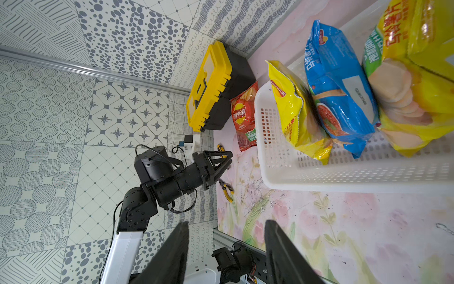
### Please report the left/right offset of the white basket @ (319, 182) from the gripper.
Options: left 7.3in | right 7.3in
right 7.3in

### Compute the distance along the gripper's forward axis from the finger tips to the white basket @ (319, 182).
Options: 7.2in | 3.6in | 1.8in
7.2in

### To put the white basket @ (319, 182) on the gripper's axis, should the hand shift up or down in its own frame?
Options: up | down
down

